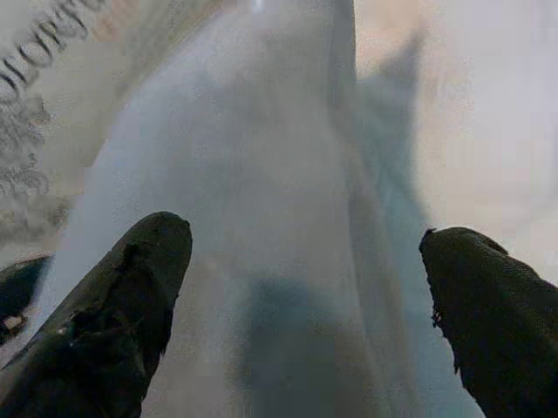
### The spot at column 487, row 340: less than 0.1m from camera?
Yes.

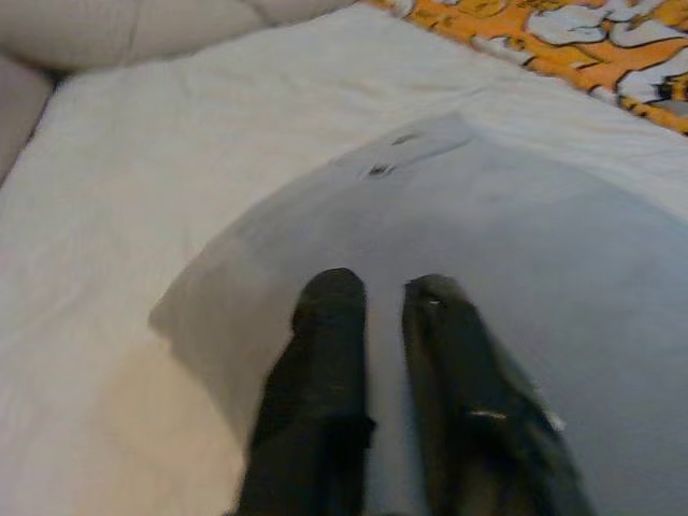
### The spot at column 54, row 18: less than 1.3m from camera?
Yes.

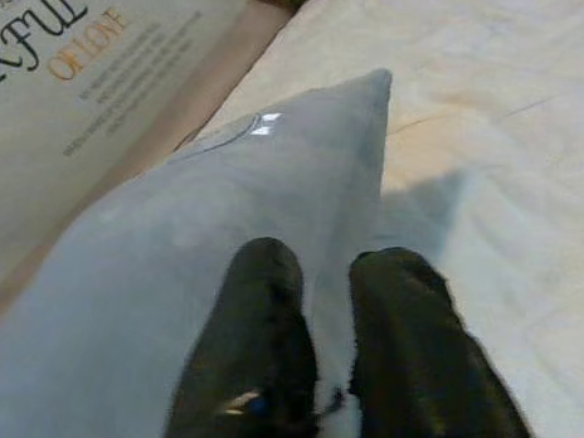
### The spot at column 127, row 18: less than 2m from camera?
Yes.

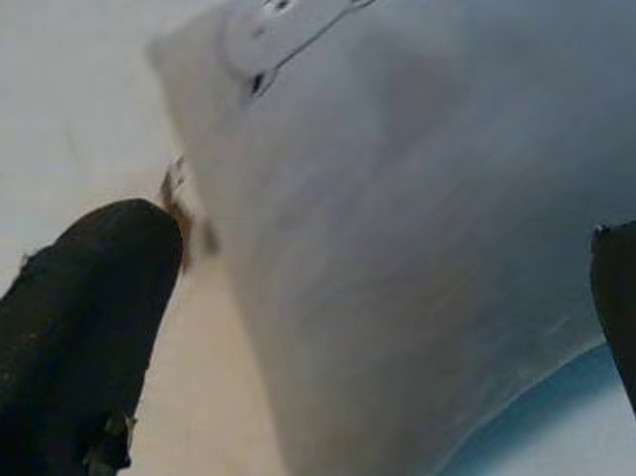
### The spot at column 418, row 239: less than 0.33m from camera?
Yes.

